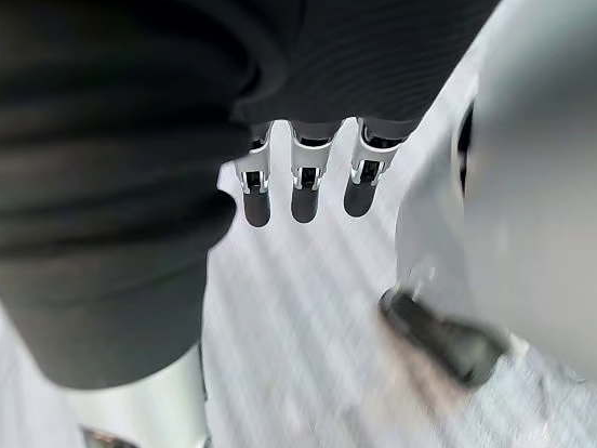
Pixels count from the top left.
what's the gap in depth from the spot at (518, 181) to the spot at (262, 308)
Don't use digits. Answer: Forty-three centimetres
Now determine: the spot at (420, 420) or the spot at (532, 260), which is farther from the camera? Answer: The spot at (420, 420)
how far between the spot at (532, 260) and the spot at (518, 181)
Don't use digits. Answer: Four centimetres
What depth would a depth sensor at the camera report for the spot at (507, 432)? Don't use digits. Answer: Forty-five centimetres
Am I right that the spot at (429, 328) is closer to the camera than the spot at (547, 130), or not? (yes/no) Answer: No
Please compute the straight-line distance between the spot at (420, 420) and the spot at (507, 432). Don't use digits. Answer: Eleven centimetres
